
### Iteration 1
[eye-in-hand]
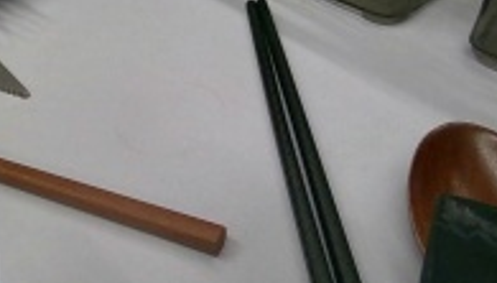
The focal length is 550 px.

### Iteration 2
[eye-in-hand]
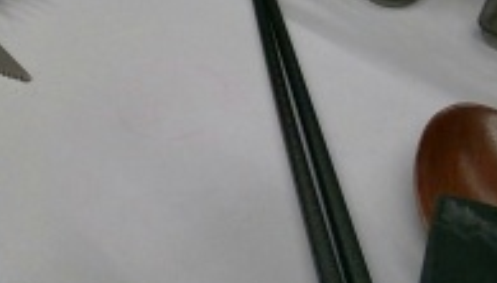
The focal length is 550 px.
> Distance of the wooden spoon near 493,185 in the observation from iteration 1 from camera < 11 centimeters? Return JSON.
{"answer": false}
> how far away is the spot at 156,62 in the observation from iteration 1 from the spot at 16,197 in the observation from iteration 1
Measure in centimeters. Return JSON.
{"answer_cm": 7.9}
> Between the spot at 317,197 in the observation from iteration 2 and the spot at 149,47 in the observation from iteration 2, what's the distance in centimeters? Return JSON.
{"answer_cm": 9.5}
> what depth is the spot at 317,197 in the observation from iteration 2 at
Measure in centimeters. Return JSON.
{"answer_cm": 16.1}
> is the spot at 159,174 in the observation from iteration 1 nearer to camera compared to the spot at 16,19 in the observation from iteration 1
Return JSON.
{"answer": true}
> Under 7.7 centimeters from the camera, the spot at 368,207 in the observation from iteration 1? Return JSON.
{"answer": false}
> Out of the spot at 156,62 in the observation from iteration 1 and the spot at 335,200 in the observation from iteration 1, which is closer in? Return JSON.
{"answer": "spot at 335,200 in the observation from iteration 1"}
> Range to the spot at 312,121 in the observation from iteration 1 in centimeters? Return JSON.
{"answer_cm": 19.3}
